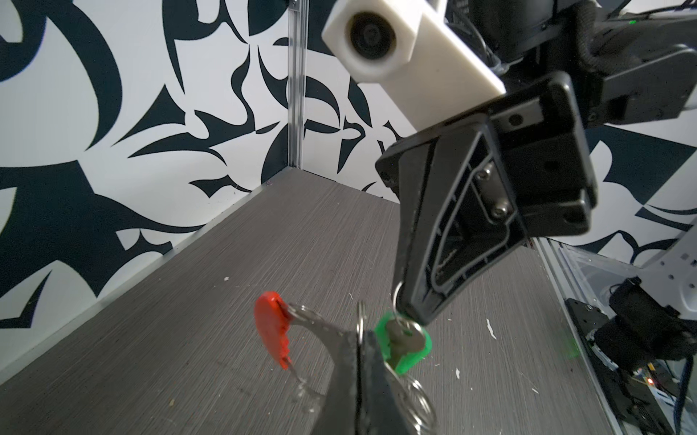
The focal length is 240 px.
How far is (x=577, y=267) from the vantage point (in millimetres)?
591

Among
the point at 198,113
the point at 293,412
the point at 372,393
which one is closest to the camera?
the point at 372,393

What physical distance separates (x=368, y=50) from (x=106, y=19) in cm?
38.9

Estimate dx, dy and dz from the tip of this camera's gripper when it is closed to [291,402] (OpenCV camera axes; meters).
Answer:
(-0.077, 0.169, 0.200)

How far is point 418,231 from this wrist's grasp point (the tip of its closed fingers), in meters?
0.050

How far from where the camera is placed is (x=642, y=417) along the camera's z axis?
0.342 m

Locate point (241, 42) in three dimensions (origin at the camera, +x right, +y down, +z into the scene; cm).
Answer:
(-22.5, -31.1, 48.3)

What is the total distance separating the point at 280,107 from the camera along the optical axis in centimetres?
65.5

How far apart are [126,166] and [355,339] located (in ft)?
1.454

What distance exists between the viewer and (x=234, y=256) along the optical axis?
45.0 cm

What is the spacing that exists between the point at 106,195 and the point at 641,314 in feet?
2.571

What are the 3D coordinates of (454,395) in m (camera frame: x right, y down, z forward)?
(0.136, 0.240, 0.333)

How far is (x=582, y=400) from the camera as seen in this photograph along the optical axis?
358 millimetres

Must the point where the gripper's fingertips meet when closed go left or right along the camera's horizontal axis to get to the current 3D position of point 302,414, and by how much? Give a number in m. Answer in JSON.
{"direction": "left", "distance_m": 0.063}

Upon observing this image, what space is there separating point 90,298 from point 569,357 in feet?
2.478

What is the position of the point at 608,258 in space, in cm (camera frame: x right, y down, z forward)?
(67.4, 12.3, 64.7)

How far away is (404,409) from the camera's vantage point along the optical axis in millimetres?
75

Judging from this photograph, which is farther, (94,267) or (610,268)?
(610,268)

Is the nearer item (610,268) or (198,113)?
(198,113)

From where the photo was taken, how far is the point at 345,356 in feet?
0.256

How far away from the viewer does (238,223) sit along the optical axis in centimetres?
52.1

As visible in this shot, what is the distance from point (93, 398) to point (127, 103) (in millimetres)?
340

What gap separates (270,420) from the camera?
0.278 m

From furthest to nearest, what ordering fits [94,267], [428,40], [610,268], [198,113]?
[610,268] > [198,113] > [94,267] > [428,40]

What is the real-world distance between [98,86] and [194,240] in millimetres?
272

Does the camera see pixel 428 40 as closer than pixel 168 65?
Yes

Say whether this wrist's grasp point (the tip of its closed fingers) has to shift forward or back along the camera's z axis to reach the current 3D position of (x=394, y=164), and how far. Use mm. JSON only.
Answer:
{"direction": "forward", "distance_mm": 50}
